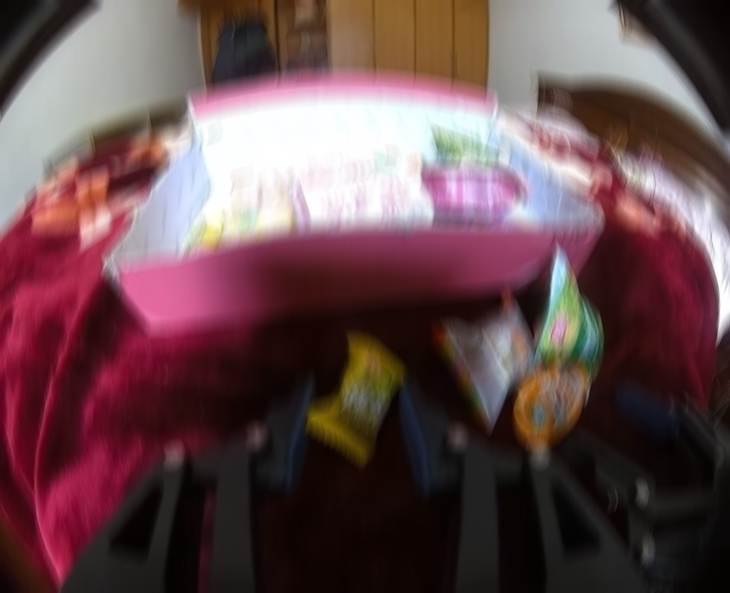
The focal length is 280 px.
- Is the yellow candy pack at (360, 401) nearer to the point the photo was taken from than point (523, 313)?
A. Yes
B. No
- A
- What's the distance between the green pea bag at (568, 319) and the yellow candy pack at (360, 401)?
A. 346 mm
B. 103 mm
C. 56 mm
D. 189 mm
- B
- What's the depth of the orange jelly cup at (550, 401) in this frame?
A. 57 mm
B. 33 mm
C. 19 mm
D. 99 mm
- D
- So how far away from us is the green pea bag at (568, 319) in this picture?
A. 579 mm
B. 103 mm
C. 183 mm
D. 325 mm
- B
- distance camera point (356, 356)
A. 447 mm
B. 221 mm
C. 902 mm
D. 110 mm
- D
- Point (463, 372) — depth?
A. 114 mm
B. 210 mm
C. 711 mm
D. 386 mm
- A
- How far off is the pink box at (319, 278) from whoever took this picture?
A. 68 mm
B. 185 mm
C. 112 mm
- C
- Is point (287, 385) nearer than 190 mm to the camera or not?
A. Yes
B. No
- A
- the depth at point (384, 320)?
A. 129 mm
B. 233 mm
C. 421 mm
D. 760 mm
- A
